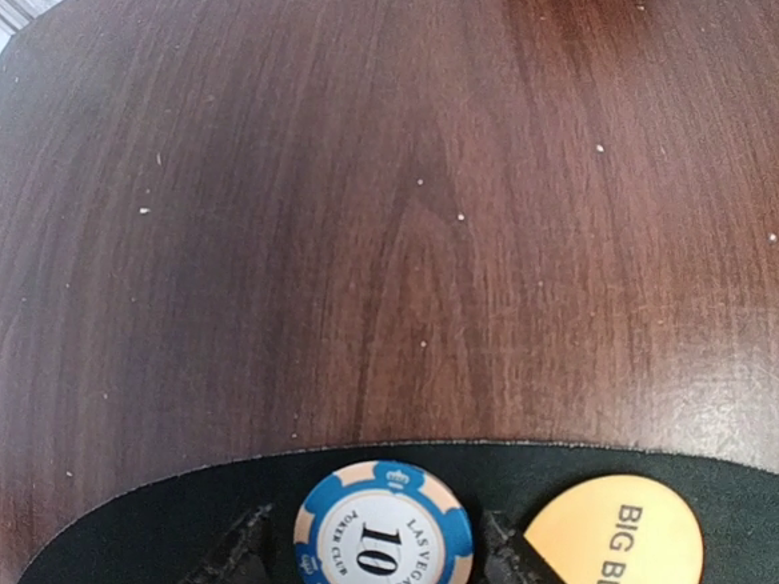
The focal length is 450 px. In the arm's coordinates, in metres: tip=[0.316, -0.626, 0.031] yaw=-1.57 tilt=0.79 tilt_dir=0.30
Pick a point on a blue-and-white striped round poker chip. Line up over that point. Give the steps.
Blue-and-white striped round poker chip: at (382, 531)
Going straight down, the gripper lands at: (374, 533)
Offset right in the picture ≈ 0.003 m
Offset up in the picture ≈ 0.002 m
Picture right, in the arm's axes = (cos(yaw), sin(yaw)) = (cos(-1.57), sin(-1.57)) = (0.001, -1.000)
Picture up, in the arm's axes = (-sin(yaw), cos(yaw)) = (1.000, 0.001)
Move = offset right × picture right + offset up × picture up = 0.003 × (0.001, -1.000) + 0.002 × (1.000, 0.001) = (0.002, -0.003) m
Goal = tip + move = (0.316, -0.626) + (0.002, -0.003) = (0.318, -0.629) m
Length of the move = √(0.002² + (-0.003)²) = 0.004 m
Lined up to begin with (within 0.02 m)? 0.004 < 0.02, so yes
